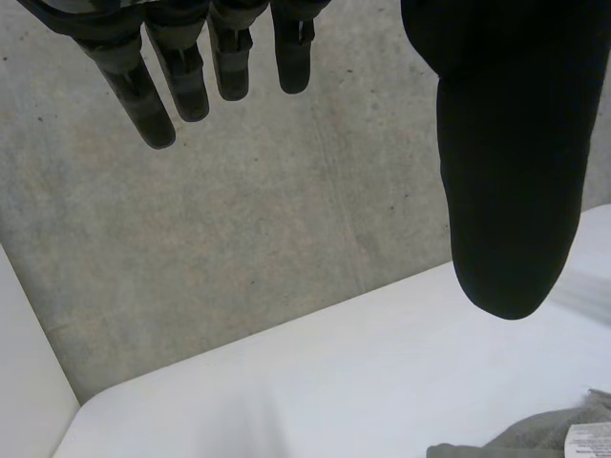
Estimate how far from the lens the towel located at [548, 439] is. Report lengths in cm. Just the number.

33.0

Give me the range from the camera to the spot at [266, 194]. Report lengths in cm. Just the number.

69.1

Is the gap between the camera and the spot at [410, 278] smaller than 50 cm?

nope

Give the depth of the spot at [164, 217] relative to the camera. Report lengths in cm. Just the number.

65.6

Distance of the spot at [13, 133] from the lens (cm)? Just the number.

58.5

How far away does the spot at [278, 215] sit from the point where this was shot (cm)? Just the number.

70.3

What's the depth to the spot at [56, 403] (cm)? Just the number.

59.6

